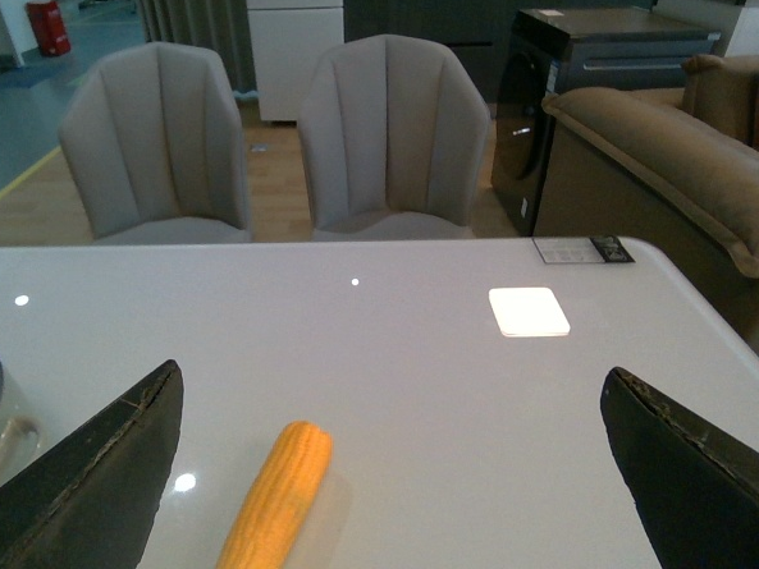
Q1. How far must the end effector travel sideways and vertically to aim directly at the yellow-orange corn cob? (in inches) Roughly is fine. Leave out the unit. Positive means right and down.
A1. (-3, 11)

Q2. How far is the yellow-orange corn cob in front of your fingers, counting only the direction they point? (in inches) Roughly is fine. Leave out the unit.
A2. 6

